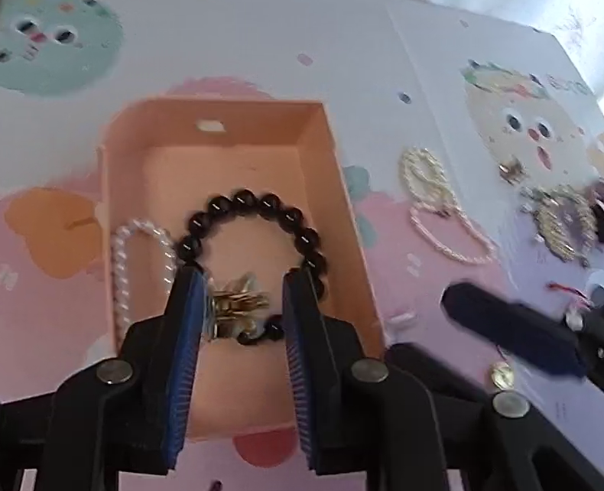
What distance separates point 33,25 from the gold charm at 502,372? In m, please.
Around 0.427 m, point to point.

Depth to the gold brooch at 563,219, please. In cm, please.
Around 38.7 cm.

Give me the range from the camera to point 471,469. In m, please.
That's 0.075 m.

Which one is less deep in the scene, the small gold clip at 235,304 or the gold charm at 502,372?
The small gold clip sits closer.

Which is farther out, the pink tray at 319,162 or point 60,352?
The pink tray at 319,162, I'd say.

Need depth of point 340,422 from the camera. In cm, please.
Somewhere near 8.0 cm.

